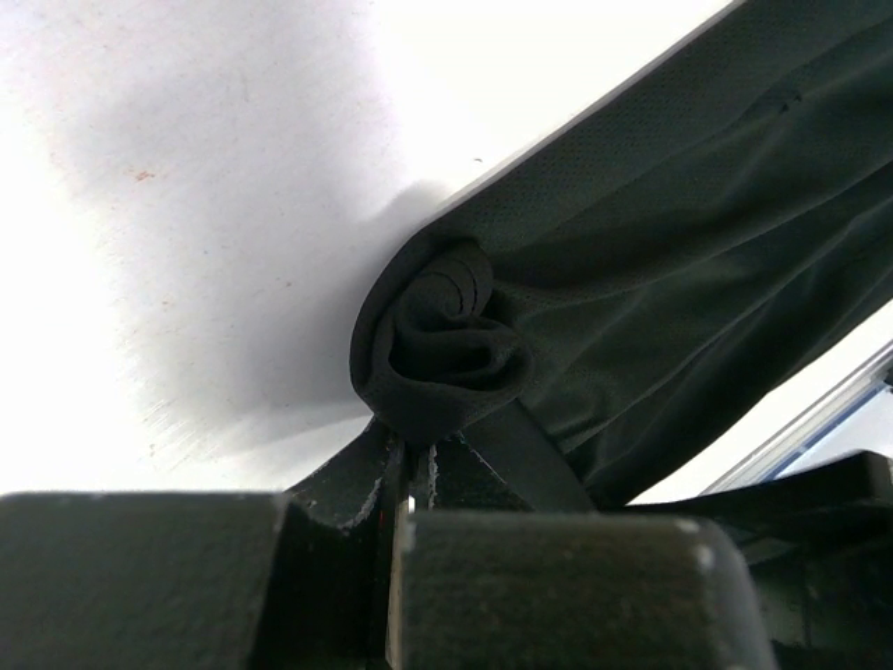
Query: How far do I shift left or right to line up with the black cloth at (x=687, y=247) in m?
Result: The left/right gap between the gripper fingers and the black cloth at (x=687, y=247) measures 0.077 meters right.
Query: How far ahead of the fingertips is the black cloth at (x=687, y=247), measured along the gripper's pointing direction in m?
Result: Only counting the approach direction, the black cloth at (x=687, y=247) is forward of the fingertip plane by 0.043 meters.
